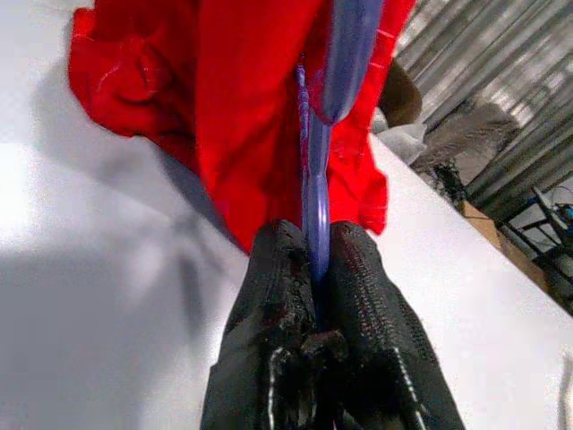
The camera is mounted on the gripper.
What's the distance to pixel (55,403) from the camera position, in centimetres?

about 12.2 centimetres

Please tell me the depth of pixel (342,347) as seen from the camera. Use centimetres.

about 5.9 centimetres

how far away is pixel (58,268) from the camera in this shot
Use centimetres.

about 15.2 centimetres

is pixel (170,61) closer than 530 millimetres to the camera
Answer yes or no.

yes

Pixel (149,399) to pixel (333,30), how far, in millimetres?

about 145 millimetres

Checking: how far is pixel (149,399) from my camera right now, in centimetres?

about 14.0 centimetres

